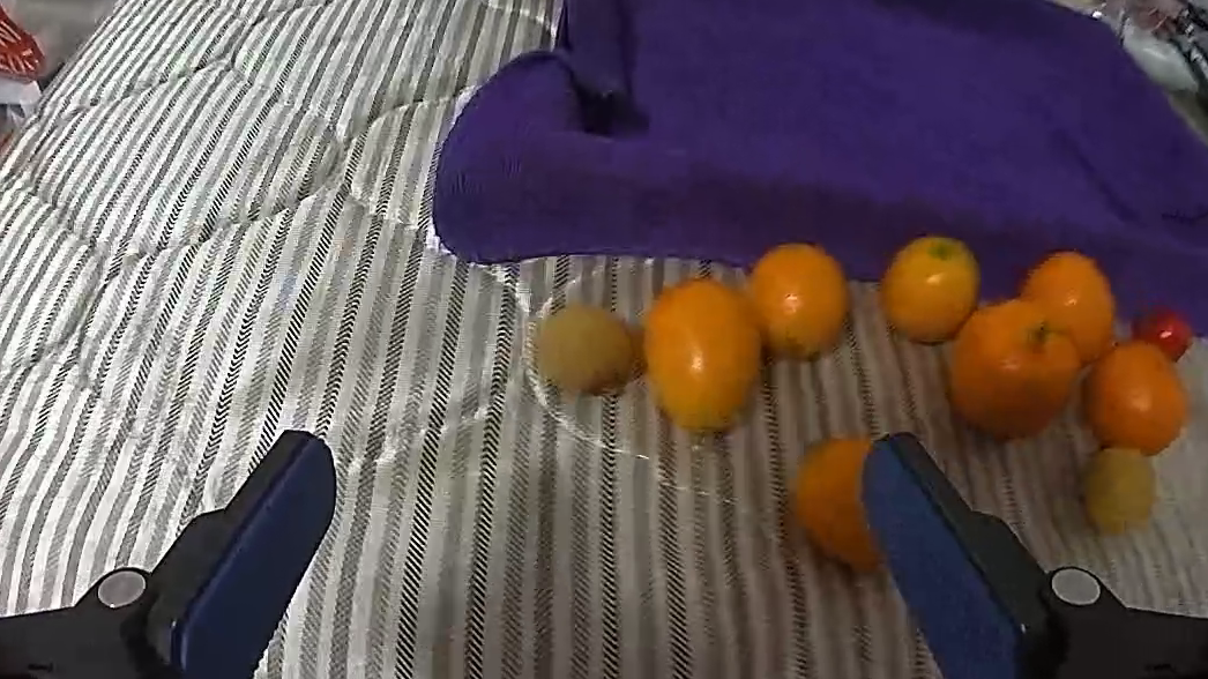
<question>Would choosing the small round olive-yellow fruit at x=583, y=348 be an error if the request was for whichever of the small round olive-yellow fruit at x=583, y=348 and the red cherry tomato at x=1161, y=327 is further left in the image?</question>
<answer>no</answer>
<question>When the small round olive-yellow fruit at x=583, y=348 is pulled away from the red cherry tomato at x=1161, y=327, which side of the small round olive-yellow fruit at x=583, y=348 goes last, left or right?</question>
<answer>right</answer>
